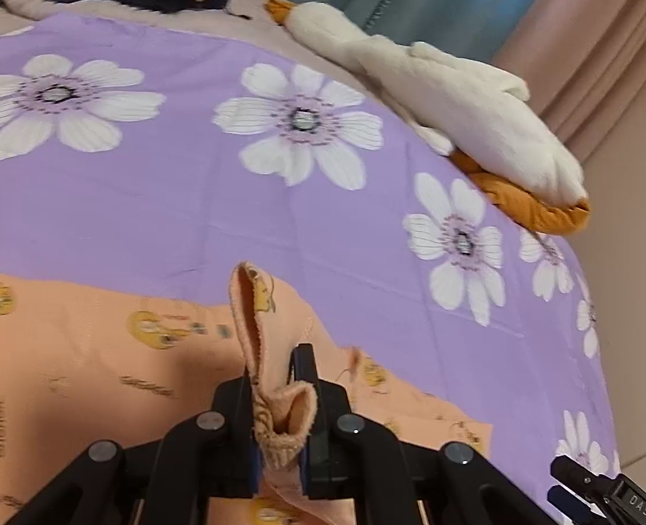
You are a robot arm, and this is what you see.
[request] Quick sanity check: the spot at (540, 99) more than 100 in out from the camera?
[reply] nope
[request] From this vantage point, how far off is the spot at (44, 480)?
[reply] 4.2 in
[request] How far away from the viewer does the spot at (63, 274) sit?
[reply] 7.3 in
[request] Distance of the spot at (323, 218) from the lens?
[reply] 14.8 in
[request] Measure the spot at (539, 414) to the spot at (208, 37), straight line.
[reply] 28.6 in
